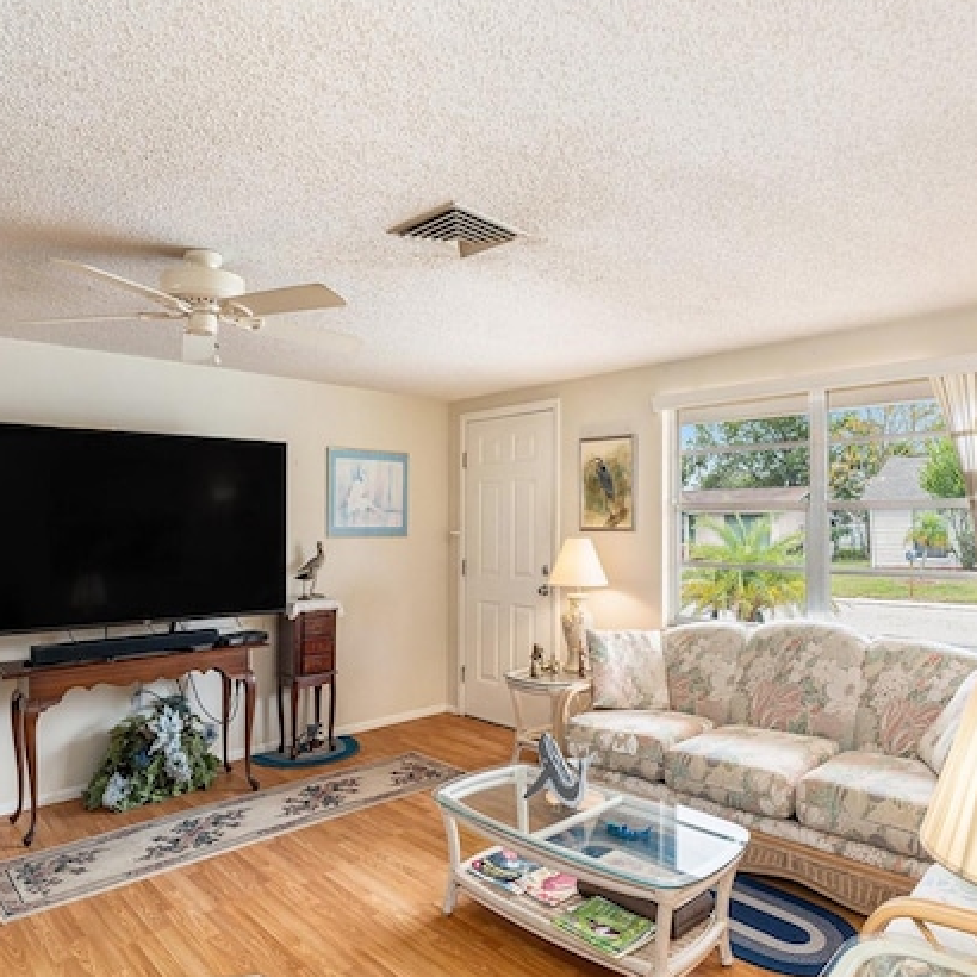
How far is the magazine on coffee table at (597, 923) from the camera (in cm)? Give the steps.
Edge pixels: (566, 907), (646, 945)
Physical size ~ 28.0 cm
Size in pixels = sqrt((646 - 566)**2 + (945 - 907)**2) = 89 px
Focal length ~ 730 px
Distance from the camera = focal length * physical size / size in pixels = 730 * 28.0 / 89 = 229.7 cm
